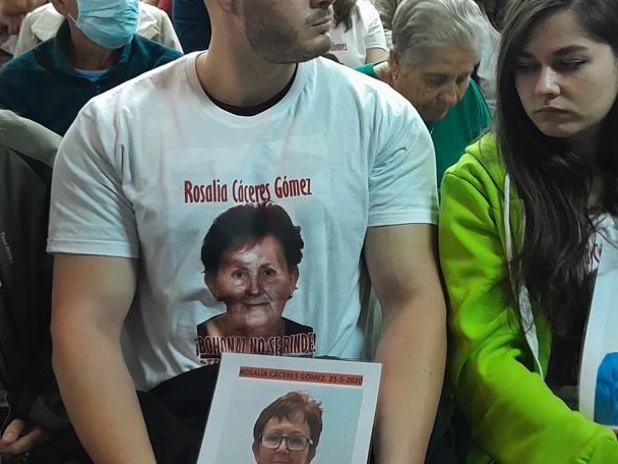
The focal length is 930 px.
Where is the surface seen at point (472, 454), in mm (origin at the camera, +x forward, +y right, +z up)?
(1654, 287, -389)

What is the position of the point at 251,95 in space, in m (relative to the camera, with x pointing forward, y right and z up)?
(1.66, -0.10, 0.24)

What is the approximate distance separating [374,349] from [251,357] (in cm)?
41

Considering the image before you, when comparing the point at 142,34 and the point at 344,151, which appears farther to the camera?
the point at 142,34

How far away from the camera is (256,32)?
162cm

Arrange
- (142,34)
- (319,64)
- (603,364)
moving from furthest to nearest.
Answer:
(142,34)
(319,64)
(603,364)

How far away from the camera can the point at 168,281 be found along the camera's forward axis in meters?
1.62

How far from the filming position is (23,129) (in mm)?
1871

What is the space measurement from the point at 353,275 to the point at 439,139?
2.68ft

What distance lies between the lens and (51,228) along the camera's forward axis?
5.35 feet

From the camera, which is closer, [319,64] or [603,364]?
[603,364]

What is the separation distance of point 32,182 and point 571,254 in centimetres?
101

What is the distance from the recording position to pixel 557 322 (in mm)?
1578

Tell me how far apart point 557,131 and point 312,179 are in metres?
0.44

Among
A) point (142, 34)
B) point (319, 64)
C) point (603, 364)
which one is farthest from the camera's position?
point (142, 34)

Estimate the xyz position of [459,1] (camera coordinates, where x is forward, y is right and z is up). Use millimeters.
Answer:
(2363, 390, 596)

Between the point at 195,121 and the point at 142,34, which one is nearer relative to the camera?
the point at 195,121

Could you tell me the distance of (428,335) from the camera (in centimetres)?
159

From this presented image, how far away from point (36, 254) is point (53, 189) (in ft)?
0.71

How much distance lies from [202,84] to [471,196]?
52 centimetres

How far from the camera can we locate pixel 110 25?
2.59 m

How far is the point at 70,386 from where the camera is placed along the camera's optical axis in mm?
1546

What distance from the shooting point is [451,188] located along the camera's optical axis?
1.66 meters
